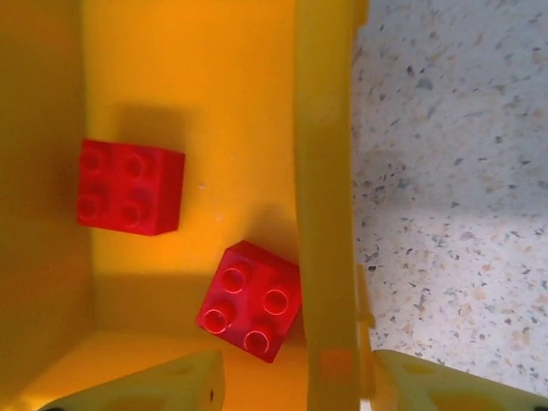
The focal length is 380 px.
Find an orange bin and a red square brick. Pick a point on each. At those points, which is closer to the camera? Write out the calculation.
Orange bin: at (324, 185), depth ≈ 6.4 cm
Red square brick: at (249, 298), depth ≈ 13.1 cm
Comparison: 6.4 < 13.1
Closer: orange bin
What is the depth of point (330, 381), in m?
0.069
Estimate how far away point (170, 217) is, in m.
0.145
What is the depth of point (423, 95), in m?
0.134
